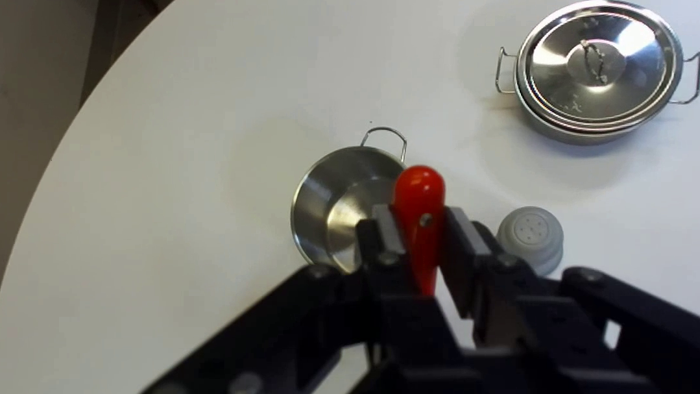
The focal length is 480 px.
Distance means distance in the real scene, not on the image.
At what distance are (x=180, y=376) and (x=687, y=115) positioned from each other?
15.74 inches

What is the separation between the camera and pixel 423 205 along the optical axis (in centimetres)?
16.3

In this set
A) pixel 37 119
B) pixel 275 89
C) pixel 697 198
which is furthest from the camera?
pixel 37 119

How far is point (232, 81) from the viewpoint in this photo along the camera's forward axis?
50.5cm

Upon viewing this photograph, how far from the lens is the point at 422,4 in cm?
45.5

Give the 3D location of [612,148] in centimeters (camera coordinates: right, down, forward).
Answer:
(19.8, -3.7, 36.8)

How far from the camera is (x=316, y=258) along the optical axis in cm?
36.6

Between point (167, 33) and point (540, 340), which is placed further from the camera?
point (167, 33)

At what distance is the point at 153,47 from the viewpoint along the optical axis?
0.559 meters

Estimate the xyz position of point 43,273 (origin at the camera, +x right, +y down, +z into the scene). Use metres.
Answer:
(-0.343, 0.086, 0.519)

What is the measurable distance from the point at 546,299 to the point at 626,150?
0.310 m

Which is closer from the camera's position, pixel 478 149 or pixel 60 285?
pixel 478 149

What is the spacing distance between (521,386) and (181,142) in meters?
0.476

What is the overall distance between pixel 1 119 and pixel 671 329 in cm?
173.0

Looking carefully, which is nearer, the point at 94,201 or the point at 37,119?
the point at 94,201

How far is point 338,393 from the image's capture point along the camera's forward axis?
0.383 meters

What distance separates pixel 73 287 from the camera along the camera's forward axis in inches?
19.66

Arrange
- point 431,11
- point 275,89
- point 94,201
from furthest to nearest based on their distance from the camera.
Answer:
1. point 94,201
2. point 275,89
3. point 431,11

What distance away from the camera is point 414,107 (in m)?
0.429

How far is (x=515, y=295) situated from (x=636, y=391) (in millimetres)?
35

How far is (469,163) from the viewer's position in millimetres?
399

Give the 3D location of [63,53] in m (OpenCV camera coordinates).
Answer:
(-1.031, -0.516, 1.659)

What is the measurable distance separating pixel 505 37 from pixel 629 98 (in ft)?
0.405
